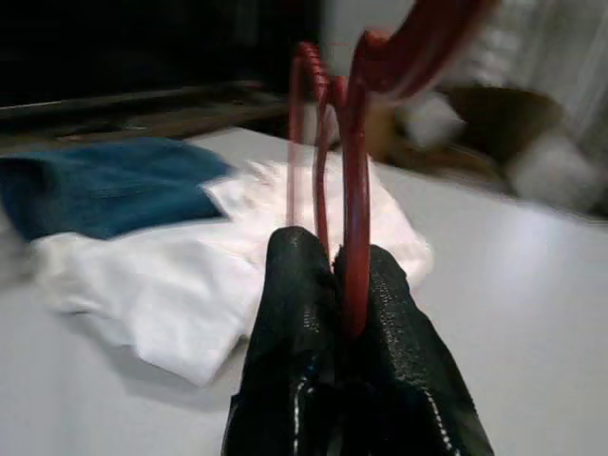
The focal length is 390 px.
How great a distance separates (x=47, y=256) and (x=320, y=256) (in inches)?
15.07

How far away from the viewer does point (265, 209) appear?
0.425m

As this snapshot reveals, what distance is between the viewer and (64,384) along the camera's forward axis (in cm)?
26.8

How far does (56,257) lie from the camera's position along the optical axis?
364 millimetres

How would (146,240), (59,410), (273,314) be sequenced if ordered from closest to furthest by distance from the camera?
(273,314)
(59,410)
(146,240)

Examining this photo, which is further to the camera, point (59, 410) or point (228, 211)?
point (228, 211)

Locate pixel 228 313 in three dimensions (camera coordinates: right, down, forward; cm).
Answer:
(-5.4, 6.0, 27.3)

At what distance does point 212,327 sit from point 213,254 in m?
0.056

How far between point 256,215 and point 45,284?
214 millimetres

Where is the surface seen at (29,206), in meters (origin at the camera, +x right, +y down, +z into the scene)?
(-0.302, -0.025, 0.418)

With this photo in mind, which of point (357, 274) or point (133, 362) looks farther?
point (133, 362)

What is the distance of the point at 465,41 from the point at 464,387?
0.160 feet

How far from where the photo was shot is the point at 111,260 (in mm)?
324

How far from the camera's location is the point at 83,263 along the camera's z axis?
1.114ft

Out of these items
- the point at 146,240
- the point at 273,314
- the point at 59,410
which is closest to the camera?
the point at 273,314

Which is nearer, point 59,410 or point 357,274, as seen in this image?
point 357,274

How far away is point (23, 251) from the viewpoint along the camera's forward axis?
411mm

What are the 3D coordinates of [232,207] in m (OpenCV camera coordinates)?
(-0.081, -0.023, 0.430)

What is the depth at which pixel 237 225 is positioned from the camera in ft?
1.240

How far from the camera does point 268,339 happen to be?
61 mm

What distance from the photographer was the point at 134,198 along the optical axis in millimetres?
456

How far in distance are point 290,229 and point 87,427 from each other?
23.9cm

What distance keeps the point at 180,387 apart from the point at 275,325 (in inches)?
9.46
